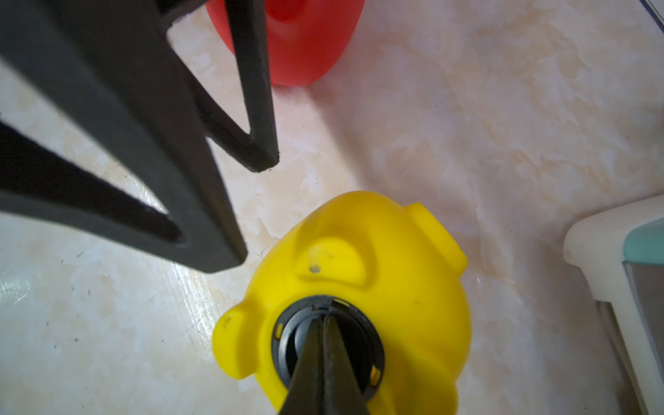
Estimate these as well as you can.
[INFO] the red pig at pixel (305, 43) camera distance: 138 mm
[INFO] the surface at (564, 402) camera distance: 179 mm
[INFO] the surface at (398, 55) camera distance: 216 mm
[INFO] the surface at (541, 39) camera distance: 220 mm
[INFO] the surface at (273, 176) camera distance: 198 mm
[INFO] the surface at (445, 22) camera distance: 221 mm
